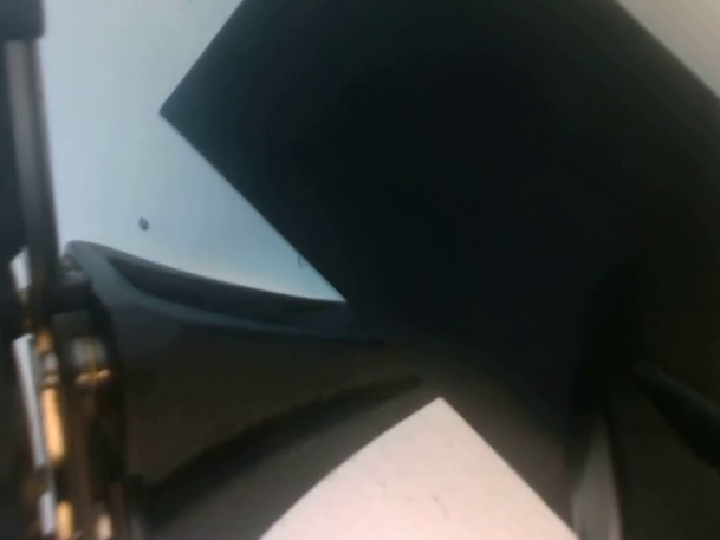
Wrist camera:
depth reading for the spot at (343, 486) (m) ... 0.200
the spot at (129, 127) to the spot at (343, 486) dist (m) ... 0.118
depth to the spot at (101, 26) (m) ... 0.209
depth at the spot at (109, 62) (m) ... 0.207
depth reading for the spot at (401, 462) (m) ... 0.192
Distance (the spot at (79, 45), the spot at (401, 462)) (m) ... 0.150
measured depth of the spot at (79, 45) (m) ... 0.211
